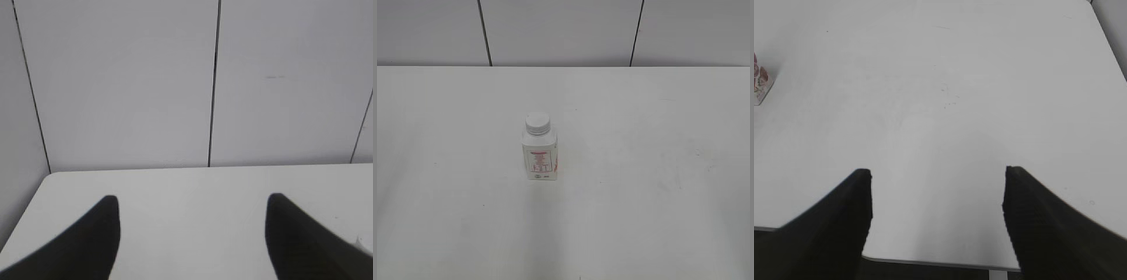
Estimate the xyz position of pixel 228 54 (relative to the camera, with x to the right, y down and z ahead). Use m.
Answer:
(0.079, -0.151, 0.559)

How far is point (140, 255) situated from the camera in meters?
0.441

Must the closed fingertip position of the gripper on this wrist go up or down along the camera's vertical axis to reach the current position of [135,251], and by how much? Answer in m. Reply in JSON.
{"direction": "down", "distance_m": 0.154}

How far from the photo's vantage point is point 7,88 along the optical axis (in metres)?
0.499

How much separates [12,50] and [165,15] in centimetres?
27.5

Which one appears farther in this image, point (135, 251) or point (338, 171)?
point (338, 171)

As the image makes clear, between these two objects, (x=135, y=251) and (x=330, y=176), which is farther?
(x=330, y=176)

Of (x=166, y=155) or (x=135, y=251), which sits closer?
(x=135, y=251)

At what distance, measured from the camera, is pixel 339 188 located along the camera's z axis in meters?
0.597

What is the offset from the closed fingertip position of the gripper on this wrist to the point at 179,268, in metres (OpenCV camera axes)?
(-0.015, 0.168, 0.300)

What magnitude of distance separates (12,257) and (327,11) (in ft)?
2.218

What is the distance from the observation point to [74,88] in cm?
57.3

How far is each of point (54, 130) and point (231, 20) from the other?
1.396ft

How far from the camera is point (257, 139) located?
25.90 inches

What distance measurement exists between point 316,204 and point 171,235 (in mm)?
284

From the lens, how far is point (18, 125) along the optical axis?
53.6 centimetres

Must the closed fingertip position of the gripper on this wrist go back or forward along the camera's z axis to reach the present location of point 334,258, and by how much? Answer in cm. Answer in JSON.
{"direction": "back", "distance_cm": 4.7}

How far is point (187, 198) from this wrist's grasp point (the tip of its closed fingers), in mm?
459

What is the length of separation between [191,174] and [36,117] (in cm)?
34.6

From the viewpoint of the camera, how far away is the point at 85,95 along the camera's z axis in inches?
22.94

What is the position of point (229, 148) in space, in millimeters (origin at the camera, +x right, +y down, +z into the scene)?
(97, 37, 662)

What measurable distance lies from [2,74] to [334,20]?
601 millimetres

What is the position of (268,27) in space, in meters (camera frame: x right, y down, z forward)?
(0.150, -0.196, 0.539)

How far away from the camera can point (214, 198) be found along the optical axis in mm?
566

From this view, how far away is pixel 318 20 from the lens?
54.0cm
